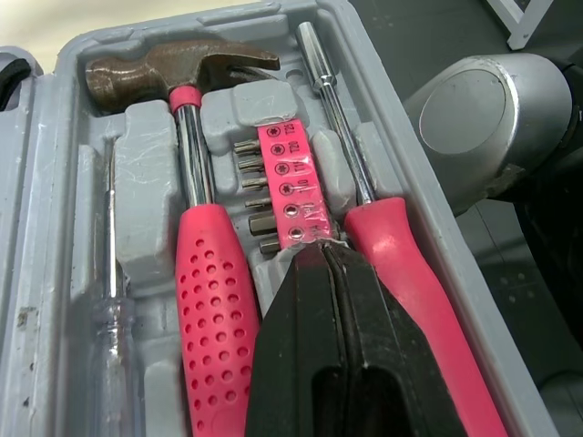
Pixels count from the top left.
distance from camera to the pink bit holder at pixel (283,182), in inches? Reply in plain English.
In camera coordinates, the pink bit holder at pixel (283,182) has a depth of 4 inches.

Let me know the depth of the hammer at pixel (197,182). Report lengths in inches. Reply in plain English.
The z-distance from the camera to the hammer at pixel (197,182) is 4 inches.

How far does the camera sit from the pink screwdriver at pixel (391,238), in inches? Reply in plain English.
Along the camera's viewing axis, the pink screwdriver at pixel (391,238) is 4 inches out.

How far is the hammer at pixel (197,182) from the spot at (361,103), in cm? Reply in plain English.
In the real scene, the hammer at pixel (197,182) and the spot at (361,103) are separated by 6 centimeters, point to point.

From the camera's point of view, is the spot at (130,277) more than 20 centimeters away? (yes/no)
No.

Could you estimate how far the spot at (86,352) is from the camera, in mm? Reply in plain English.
The depth of the spot at (86,352) is 89 millimeters.

